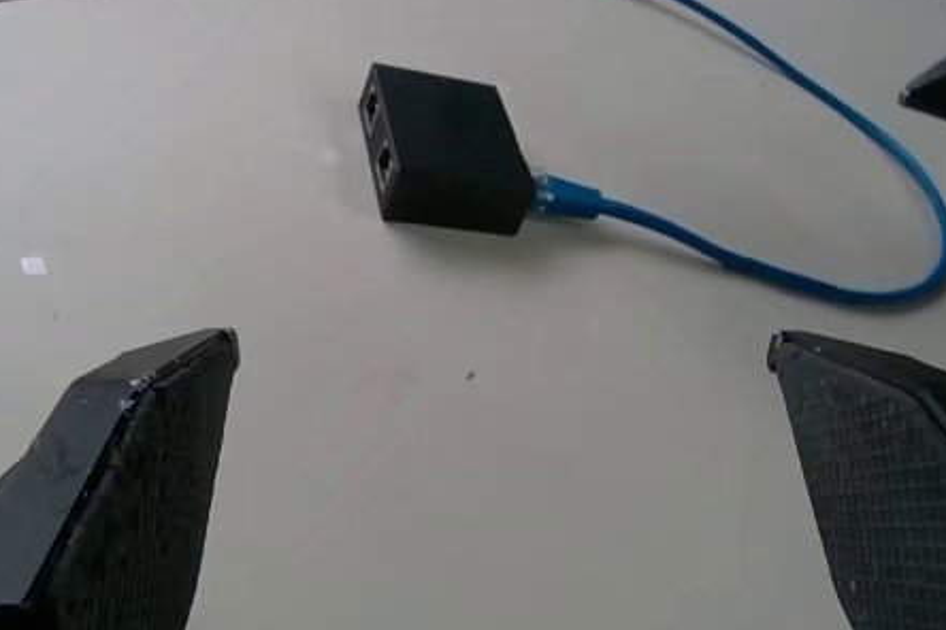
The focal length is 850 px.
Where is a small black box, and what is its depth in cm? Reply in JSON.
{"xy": [450, 169], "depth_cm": 24.8}
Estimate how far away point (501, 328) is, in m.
0.24
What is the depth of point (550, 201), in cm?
26.9
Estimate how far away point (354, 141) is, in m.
0.27
